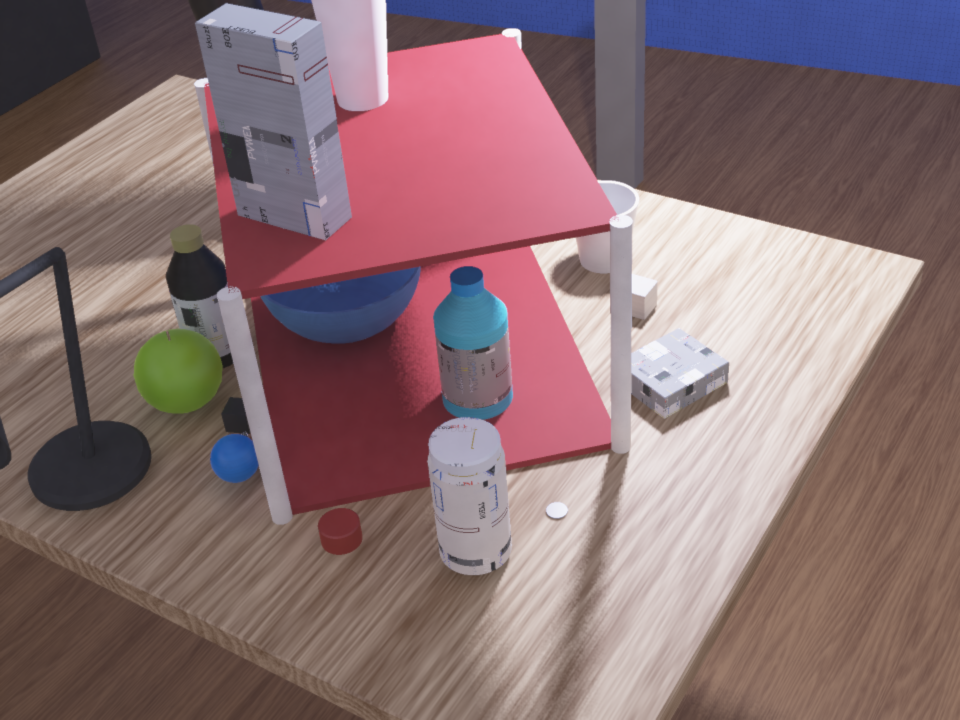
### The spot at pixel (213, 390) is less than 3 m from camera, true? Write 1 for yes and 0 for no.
1

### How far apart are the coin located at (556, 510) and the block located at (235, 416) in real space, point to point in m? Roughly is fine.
0.3 m or so.

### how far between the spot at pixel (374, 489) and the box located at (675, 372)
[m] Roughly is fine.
Around 0.3 m.

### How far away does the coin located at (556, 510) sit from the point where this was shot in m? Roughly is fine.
1.1 m from the camera.

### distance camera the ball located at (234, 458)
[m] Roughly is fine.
About 1.1 m from the camera.

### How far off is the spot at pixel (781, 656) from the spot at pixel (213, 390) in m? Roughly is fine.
1.1 m or so.

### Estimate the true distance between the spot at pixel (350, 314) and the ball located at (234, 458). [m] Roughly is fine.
Around 0.2 m.

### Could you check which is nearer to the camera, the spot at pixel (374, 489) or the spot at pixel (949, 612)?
I'd say the spot at pixel (374, 489).

